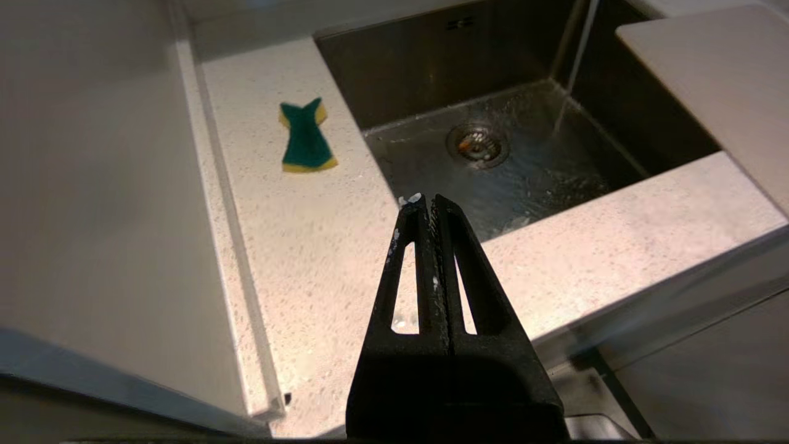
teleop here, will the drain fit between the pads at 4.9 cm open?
nope
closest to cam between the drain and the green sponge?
the green sponge
